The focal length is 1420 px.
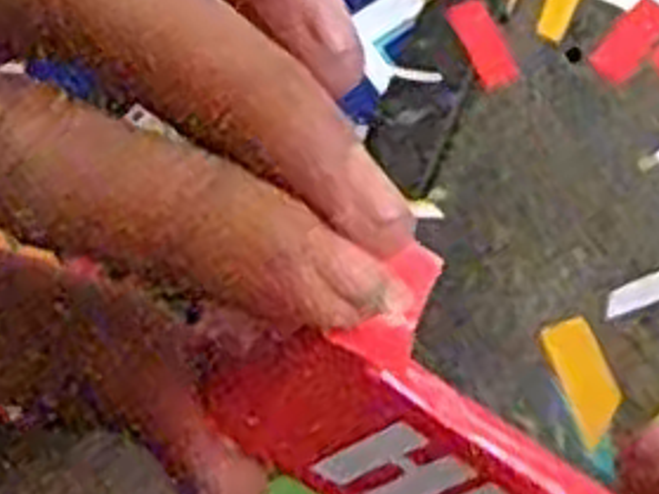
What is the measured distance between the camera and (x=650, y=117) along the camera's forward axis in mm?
595

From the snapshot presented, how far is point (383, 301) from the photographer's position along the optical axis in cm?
16.9

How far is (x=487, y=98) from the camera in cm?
59.6

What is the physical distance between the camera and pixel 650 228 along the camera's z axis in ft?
1.899

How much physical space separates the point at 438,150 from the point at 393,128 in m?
0.021

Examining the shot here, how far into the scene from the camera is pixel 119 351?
18.3cm

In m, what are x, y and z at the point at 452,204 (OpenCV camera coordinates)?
(0.050, -0.017, 0.579)

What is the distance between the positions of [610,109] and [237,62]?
1.447 ft

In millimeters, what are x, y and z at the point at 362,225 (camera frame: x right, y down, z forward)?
(4, -3, 177)

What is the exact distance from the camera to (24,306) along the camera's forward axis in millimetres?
184

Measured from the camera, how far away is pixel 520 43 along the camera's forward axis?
1.983 feet

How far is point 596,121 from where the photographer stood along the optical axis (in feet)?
1.952

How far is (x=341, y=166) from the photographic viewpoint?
177 millimetres

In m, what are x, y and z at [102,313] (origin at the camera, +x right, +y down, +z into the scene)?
(-0.029, 0.008, 0.181)
